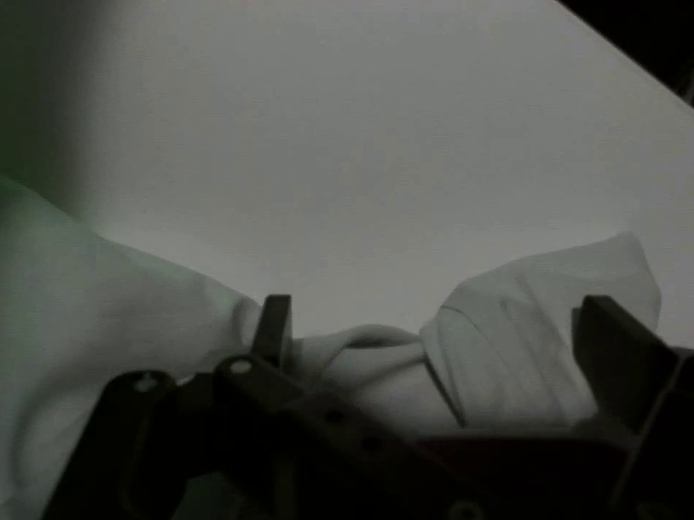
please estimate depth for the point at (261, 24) 19.0 centimetres.
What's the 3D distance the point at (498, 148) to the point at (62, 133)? 16.8 centimetres.
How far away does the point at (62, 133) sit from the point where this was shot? 20.7 centimetres.
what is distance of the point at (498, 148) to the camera 19.5 centimetres.
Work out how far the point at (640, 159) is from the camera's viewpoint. 19.3 centimetres.
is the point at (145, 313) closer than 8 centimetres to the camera No.
